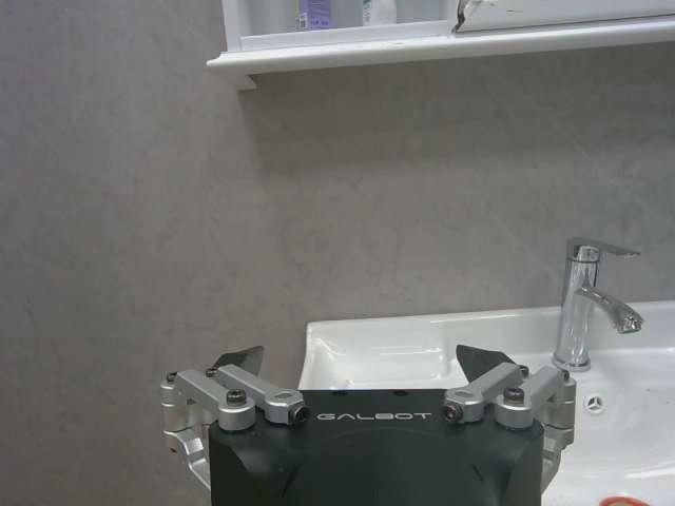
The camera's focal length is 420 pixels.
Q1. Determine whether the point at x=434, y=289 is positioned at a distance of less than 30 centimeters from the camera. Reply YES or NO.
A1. NO.

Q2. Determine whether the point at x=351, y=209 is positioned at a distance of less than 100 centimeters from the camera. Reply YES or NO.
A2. YES.

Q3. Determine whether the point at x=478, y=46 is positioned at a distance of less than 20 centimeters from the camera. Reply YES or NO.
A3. NO.

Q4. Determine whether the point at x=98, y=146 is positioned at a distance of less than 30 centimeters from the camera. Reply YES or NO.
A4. NO.

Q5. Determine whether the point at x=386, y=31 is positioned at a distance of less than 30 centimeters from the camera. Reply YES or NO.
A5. NO.

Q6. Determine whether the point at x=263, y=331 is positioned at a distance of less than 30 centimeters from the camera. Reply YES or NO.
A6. NO.

